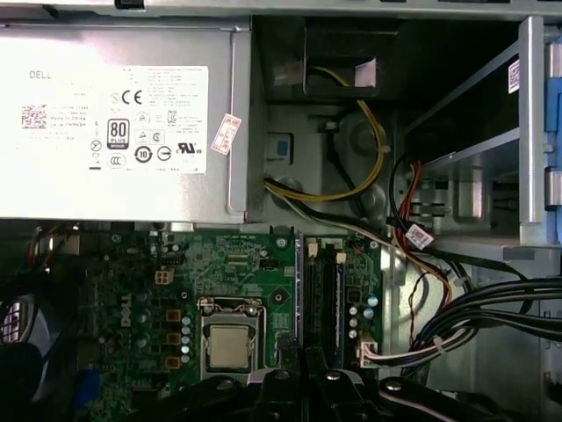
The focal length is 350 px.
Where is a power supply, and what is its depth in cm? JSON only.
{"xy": [114, 122], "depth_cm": 13.6}
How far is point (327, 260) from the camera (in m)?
0.265
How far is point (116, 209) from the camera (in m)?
0.136
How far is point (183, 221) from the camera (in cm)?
13.6
